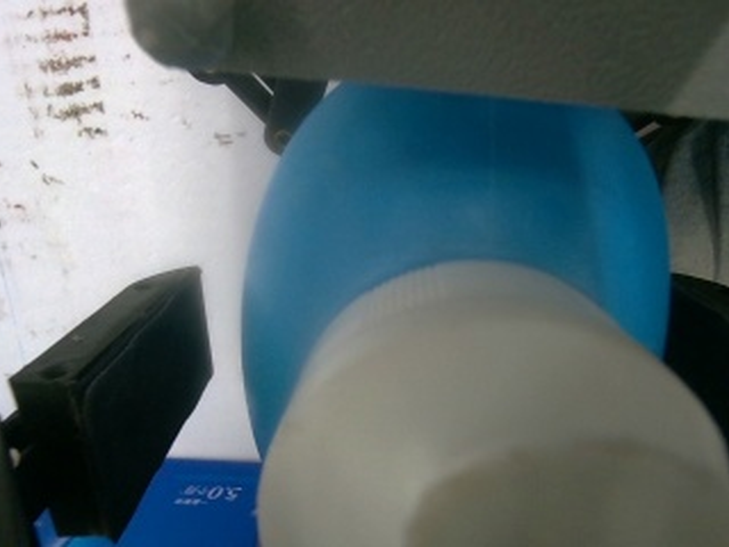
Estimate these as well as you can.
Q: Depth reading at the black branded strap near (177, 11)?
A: This photo doesn't show any black branded strap.
Q: What depth does the camera see the bottle near (447, 206) at?
A: Around 7.3 centimeters
Q: Estimate how far from the lens the point at (62, 454) is.
A: Around 6.6 centimeters
Q: Can you estimate how far the point at (244, 160) is from the point at (443, 185)?
A: Around 19.3 centimeters
